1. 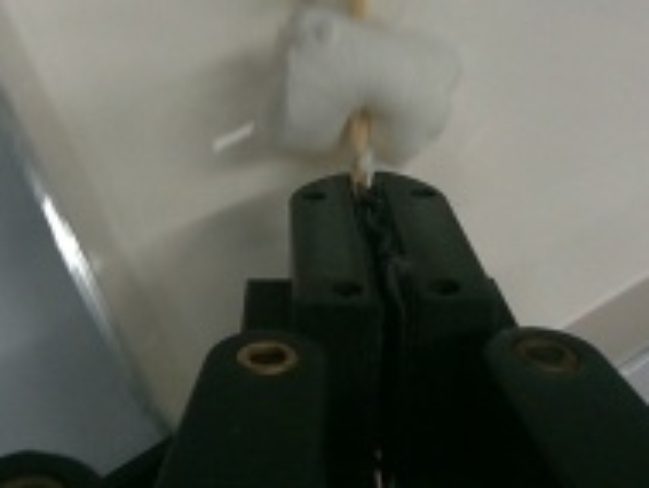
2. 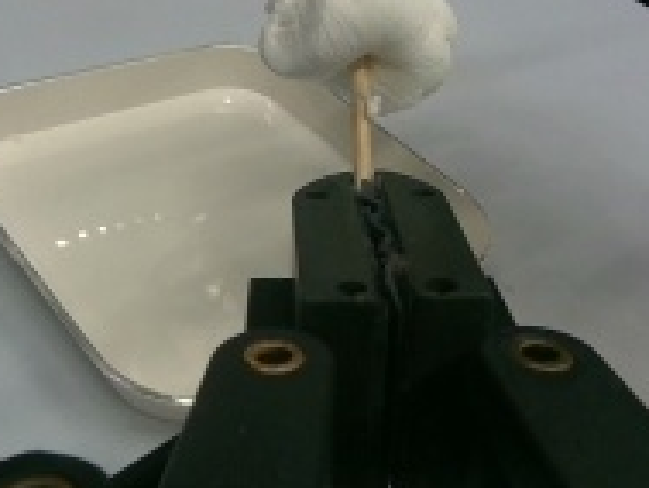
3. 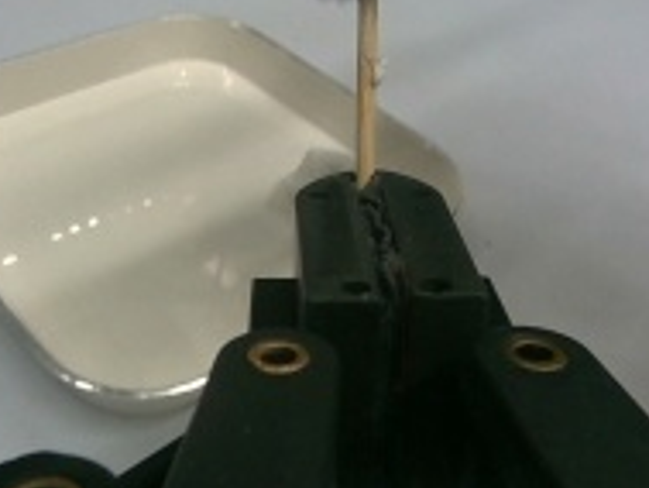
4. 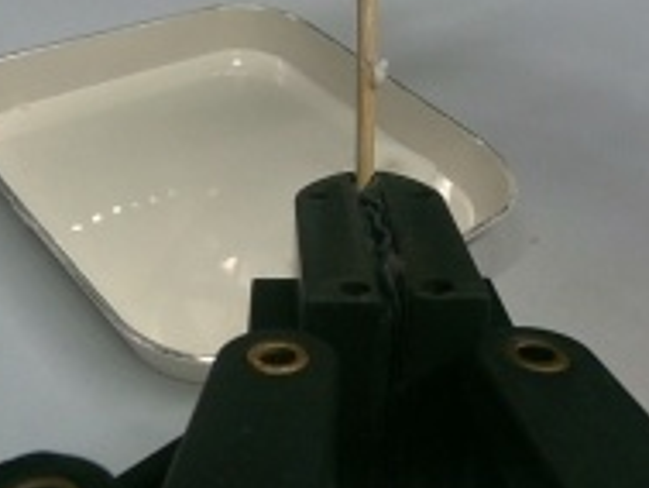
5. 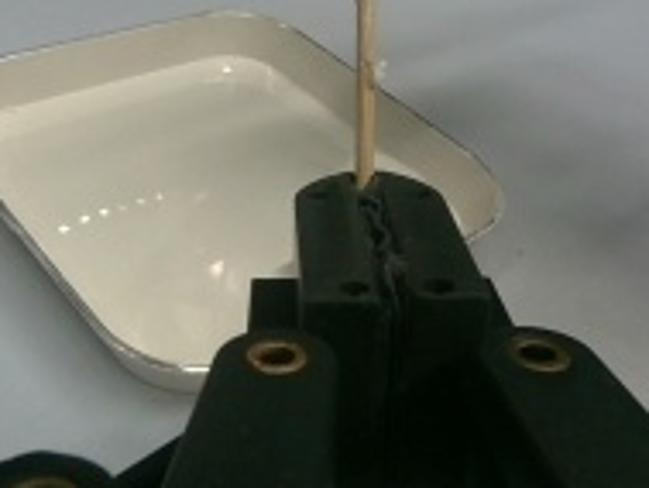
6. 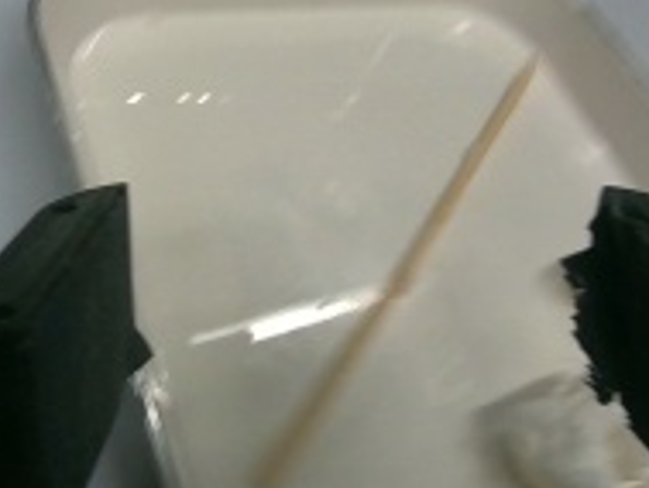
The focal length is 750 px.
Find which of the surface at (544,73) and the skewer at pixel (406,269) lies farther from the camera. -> The surface at (544,73).
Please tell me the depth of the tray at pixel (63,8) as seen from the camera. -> 6.1 in.
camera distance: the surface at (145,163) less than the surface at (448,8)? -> Yes.
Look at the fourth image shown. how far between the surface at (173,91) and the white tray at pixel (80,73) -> 1.4 in.
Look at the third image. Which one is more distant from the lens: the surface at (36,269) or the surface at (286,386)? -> The surface at (36,269).
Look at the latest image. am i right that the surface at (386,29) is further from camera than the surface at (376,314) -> Yes.
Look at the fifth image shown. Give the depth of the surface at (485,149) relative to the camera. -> 12.2 in.
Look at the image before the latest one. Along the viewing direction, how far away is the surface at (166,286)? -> 8.5 in.
